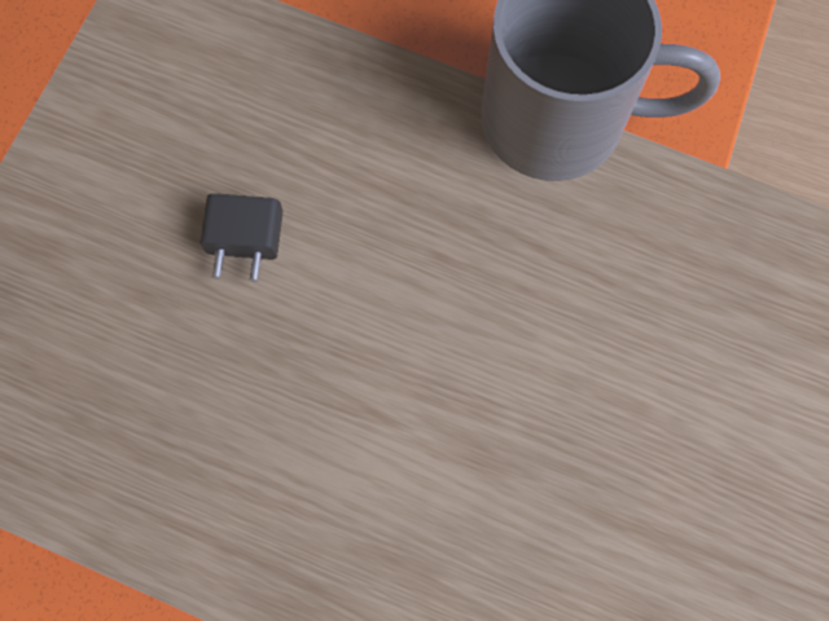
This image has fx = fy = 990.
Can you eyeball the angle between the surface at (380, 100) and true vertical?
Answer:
Approximately 90 degrees.
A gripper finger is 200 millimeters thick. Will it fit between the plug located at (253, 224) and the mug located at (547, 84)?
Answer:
No.
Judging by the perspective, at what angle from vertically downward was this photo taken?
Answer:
Approximately 16 degrees.
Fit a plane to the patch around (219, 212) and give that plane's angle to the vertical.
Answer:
Approximately 90 degrees.
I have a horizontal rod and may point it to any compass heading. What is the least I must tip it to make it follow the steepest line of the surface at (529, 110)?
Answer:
Approximately 90 degrees.
